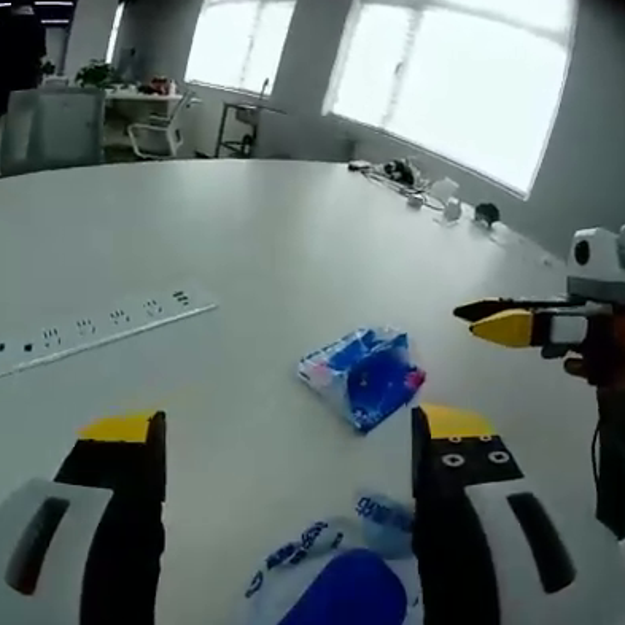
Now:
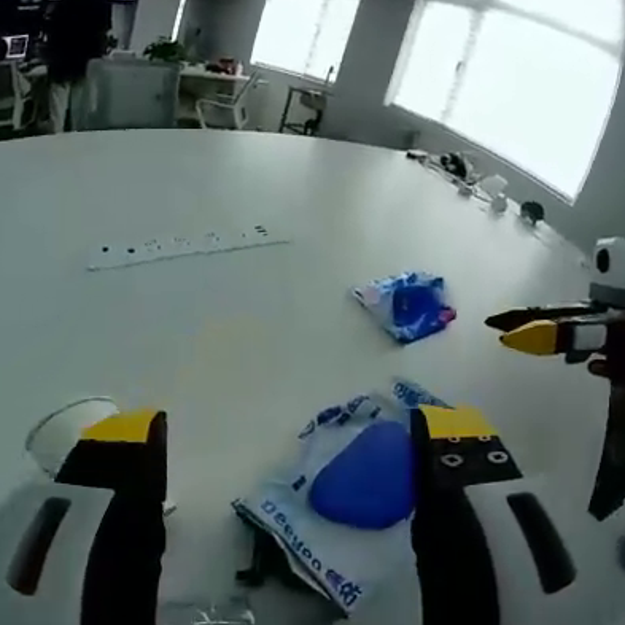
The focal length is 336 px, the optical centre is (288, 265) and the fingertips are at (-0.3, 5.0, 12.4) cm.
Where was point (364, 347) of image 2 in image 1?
[318, 442]
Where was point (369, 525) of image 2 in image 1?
out of view
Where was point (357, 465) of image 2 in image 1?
[321, 609]
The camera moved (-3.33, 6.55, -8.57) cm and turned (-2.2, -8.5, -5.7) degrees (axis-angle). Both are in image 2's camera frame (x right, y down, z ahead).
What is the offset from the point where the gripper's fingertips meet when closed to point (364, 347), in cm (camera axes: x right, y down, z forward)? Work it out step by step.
Match in image 1: (318, 442)
Lens distortion: too large to triangulate
Depth by eye ~ 35.3 cm
Right of the camera ~ 8.3 cm
Down from the camera ~ 9.0 cm
From the fingertips = (right, down, depth) - fingertips = (8.3, 9.0, 35.3) - (-0.3, 5.0, 12.4) = (8.6, 4.0, 22.9) cm
Would closing now pinch that exact spot? no
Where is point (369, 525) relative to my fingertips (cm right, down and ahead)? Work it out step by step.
Match in image 1: out of view, so can't triangulate
Depth by eye ~ 16.5 cm
Right of the camera ~ 5.3 cm
Down from the camera ~ 16.9 cm
From the fingertips = (right, down, depth) - fingertips = (5.3, 16.9, 16.5) - (-0.3, 5.0, 12.4) = (5.6, 11.9, 4.1) cm
Would closing now pinch that exact spot? no
